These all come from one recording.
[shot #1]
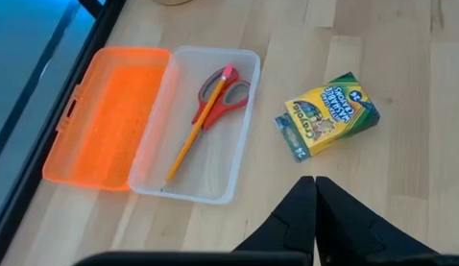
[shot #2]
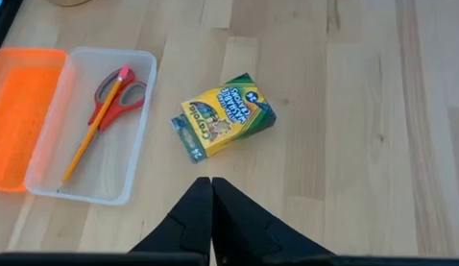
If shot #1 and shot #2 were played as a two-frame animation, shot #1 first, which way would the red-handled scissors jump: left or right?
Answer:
left
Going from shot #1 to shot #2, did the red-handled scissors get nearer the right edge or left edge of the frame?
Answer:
left edge
